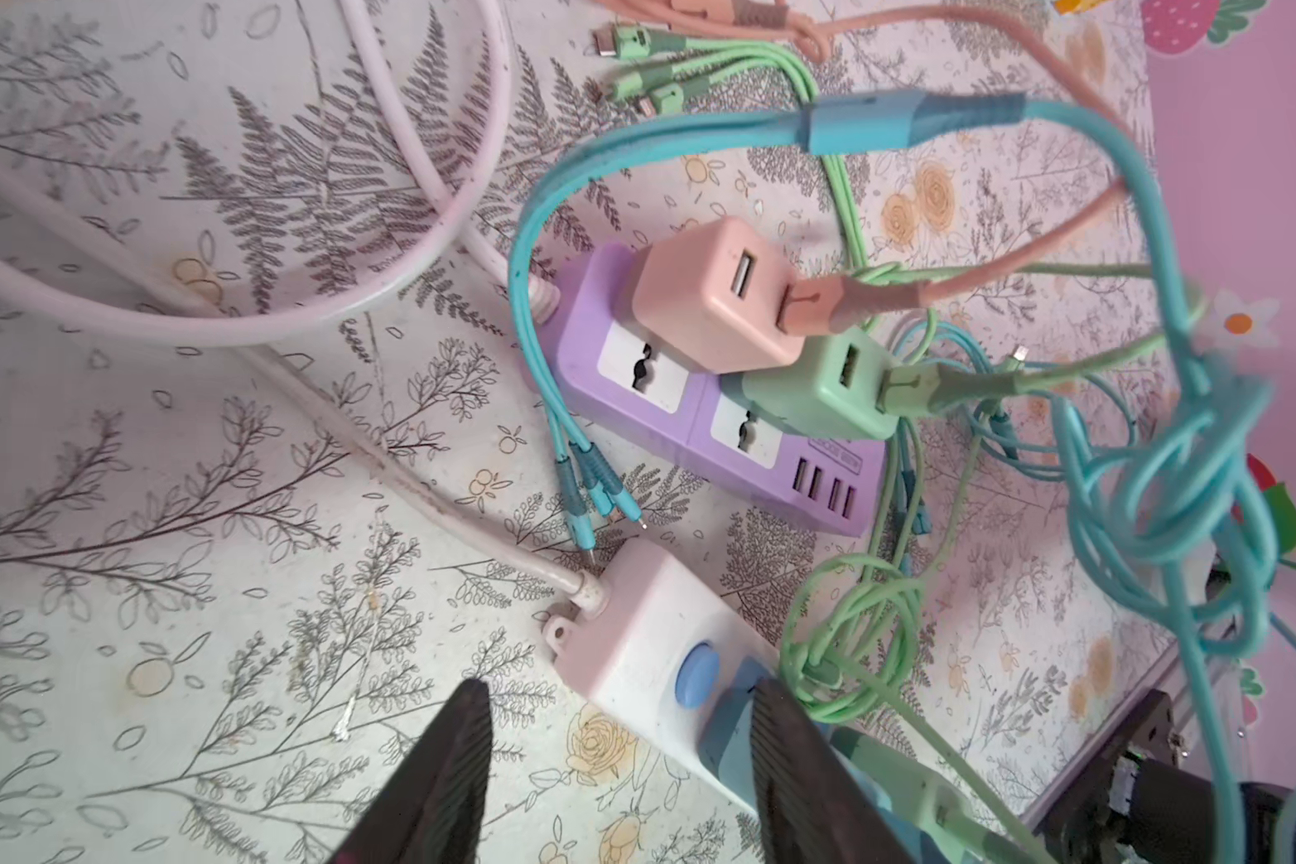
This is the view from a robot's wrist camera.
**The purple power strip stays put while the plug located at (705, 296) is moved to it. Is that move closer to the camera or farther from the camera?**
Farther

**To drag the plug across to the purple power strip, does it go up or down in the image?**
Down

**Is the plug too wide to go between the gripper's fingers at their full opening of 10 centimetres? Return a boolean.**
False

